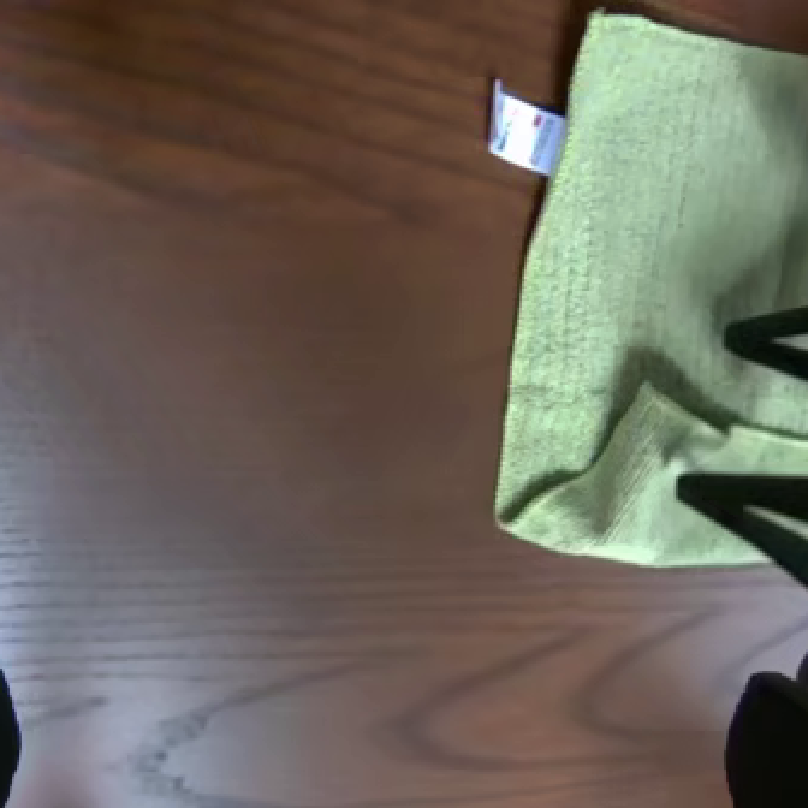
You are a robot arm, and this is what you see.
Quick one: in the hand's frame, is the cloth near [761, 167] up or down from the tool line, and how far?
27 mm up
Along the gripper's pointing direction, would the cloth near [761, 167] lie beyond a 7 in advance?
yes
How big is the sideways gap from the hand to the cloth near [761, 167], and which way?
176 mm to the right
